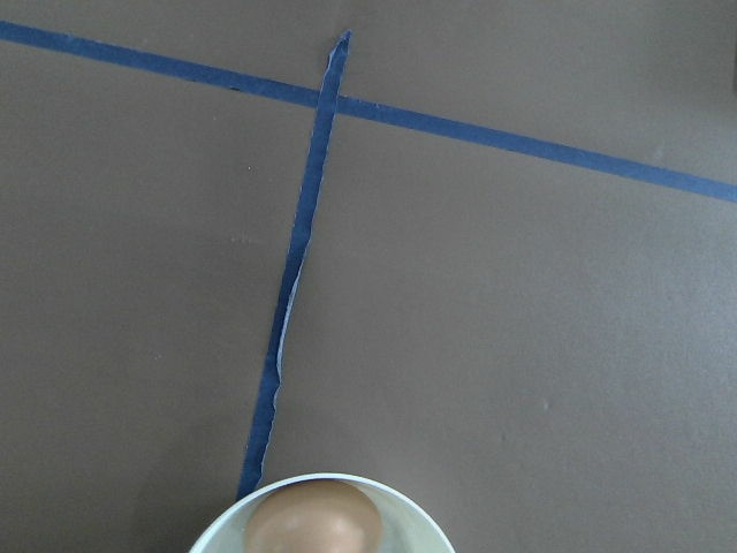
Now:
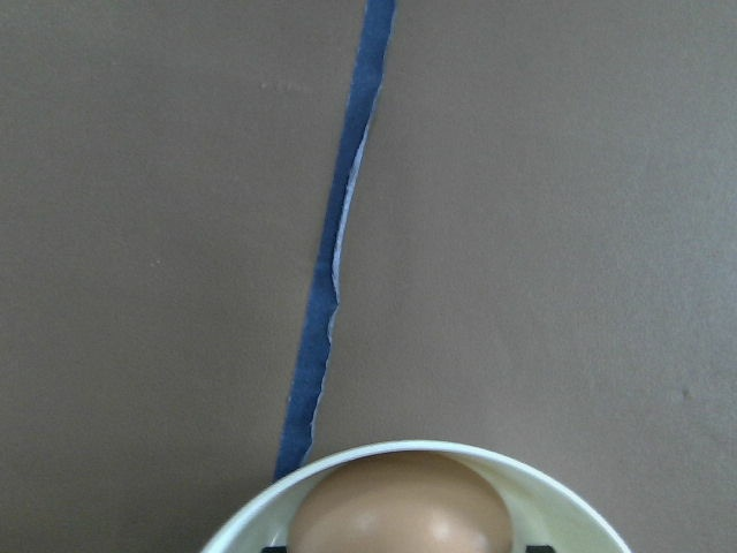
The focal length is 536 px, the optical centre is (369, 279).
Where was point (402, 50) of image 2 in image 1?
[324, 216]
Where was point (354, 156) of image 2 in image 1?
[291, 286]
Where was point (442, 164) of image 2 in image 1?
[349, 290]
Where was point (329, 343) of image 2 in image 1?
[274, 409]
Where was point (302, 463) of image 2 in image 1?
[255, 489]
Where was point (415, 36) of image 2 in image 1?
[332, 207]
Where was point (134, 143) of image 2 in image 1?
[145, 277]
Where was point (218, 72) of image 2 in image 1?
[202, 230]
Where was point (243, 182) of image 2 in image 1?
[218, 303]
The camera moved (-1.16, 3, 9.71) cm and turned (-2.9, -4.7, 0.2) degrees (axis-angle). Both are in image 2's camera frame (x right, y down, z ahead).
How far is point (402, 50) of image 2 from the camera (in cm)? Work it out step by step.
In image 1: (324, 216)
Lens distortion: small
Corrected for the turn = (324, 216) rotated by (2.9, 4.7, -0.2) degrees = (368, 189)
Parallax in y = 189 - 50 = 139 px
Pixels from centre = 189 - 279 = -90 px
Depth = (focal length · move down - pixels from centre · move ahead) / parallax = (536 · 3 - (-90) · 9.71) / 139 = (1608 - (-873.9)) / 139 = 2481.9 / 139 = 17.9 cm
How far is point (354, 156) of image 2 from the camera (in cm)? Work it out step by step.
In image 1: (291, 286)
Lens distortion: small
Corrected for the turn = (291, 286) rotated by (2.9, 4.7, -0.2) degrees = (335, 259)
Parallax in y = 259 - 156 = 103 px
Pixels from centre = 259 - 279 = -20 px
Depth = (focal length · move down - pixels from centre · move ahead) / parallax = (536 · 3 - (-20) · 9.71) / 103 = (1608 - (-194.2)) / 103 = 1802.2 / 103 = 17.5 cm
